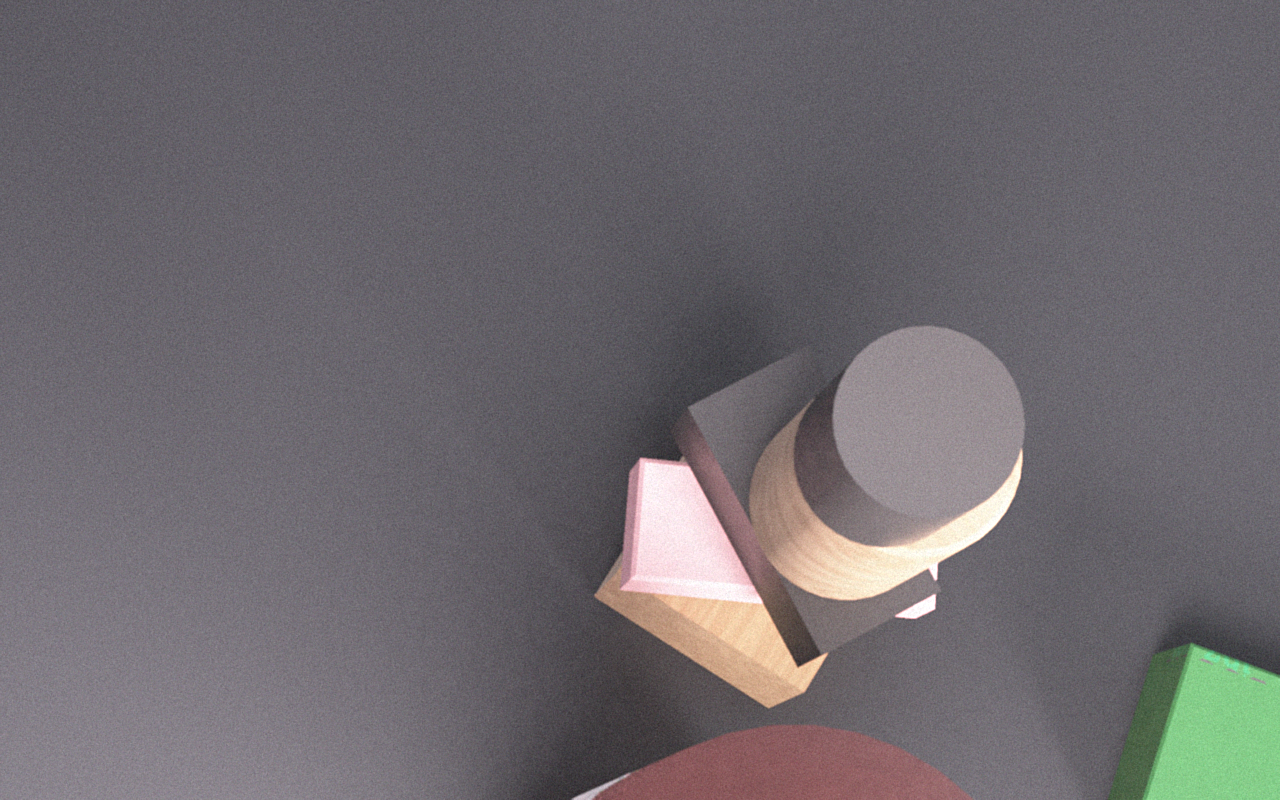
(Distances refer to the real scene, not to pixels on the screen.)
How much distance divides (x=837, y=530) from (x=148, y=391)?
239 millimetres

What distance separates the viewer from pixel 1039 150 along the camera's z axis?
2.578 ft

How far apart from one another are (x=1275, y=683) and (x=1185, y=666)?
0.074 ft

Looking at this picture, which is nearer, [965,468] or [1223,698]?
[965,468]

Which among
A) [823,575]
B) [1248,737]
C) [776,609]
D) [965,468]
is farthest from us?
[1248,737]

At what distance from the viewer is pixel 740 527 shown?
2.175 ft

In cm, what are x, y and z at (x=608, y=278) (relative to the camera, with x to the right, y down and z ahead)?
(-0.8, -3.1, 76.6)

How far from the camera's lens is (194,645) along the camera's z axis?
738mm

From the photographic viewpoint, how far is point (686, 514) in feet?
2.24

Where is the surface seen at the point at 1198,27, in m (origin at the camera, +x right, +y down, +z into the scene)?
(0.148, -0.099, 0.797)

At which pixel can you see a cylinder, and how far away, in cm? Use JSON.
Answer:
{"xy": [909, 437], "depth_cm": 53.6}

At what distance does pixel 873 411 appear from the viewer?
53.6 centimetres

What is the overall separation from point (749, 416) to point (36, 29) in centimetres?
22.7

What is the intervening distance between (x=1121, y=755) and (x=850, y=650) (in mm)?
74

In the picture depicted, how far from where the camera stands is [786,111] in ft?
2.56

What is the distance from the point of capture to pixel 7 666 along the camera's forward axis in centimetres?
73.1

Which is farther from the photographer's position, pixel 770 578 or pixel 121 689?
pixel 121 689

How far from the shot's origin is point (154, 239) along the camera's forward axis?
754mm
